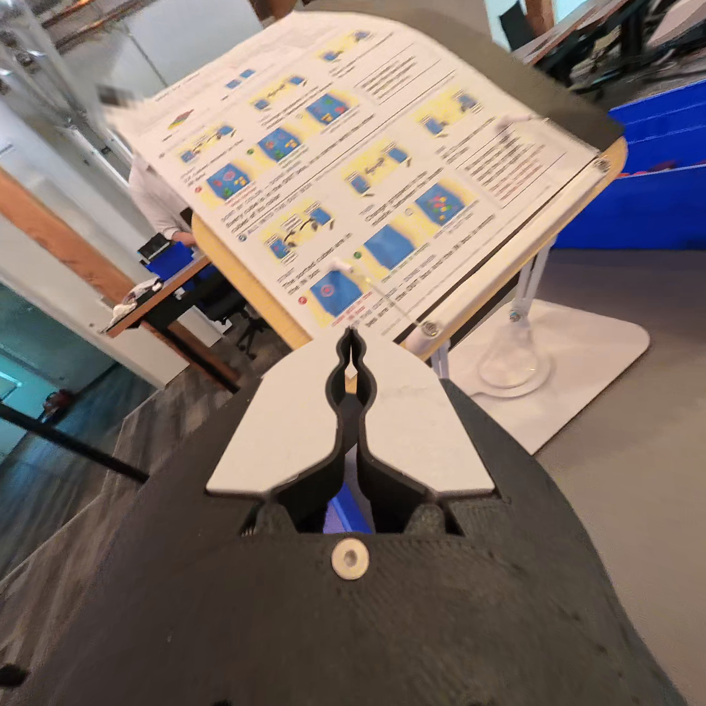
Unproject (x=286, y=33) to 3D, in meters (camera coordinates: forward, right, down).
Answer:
(0.350, -0.079, -0.377)

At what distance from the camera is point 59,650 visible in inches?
1.70

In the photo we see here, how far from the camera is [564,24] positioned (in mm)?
2150

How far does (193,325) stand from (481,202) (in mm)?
3939

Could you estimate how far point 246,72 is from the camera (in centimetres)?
32.5

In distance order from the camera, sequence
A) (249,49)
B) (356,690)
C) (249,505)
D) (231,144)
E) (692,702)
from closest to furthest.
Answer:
1. (356,690)
2. (249,505)
3. (692,702)
4. (231,144)
5. (249,49)

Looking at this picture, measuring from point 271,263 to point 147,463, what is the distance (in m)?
3.001

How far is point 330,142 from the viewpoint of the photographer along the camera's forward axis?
10.31 inches

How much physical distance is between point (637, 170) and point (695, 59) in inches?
140.44

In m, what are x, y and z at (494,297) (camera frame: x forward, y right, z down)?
(0.456, 0.218, -0.086)

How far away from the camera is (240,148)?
26.8 centimetres

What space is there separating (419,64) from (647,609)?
460 mm

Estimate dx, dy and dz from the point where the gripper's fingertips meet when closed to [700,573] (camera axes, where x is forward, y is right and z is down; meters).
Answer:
(0.042, 0.217, 0.148)

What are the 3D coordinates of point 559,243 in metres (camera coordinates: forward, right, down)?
(0.447, 0.311, -0.165)

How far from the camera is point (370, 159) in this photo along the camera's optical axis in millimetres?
256

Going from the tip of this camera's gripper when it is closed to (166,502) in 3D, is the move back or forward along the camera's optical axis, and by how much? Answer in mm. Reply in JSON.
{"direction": "back", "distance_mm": 82}

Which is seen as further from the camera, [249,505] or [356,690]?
[249,505]

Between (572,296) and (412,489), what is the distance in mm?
426

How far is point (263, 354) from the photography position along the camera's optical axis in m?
2.796

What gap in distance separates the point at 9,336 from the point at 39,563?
3.653 metres

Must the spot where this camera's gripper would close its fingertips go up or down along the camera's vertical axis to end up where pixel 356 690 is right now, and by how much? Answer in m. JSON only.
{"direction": "down", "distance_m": 0.053}

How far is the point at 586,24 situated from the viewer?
2.027 metres

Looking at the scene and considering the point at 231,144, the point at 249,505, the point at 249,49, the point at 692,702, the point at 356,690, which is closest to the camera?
the point at 356,690

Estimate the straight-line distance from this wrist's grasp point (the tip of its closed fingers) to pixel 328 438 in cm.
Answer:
7.5

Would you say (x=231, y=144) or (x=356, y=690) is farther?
(x=231, y=144)

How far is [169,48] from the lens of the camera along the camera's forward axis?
3.196 m

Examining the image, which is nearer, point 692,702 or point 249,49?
point 692,702
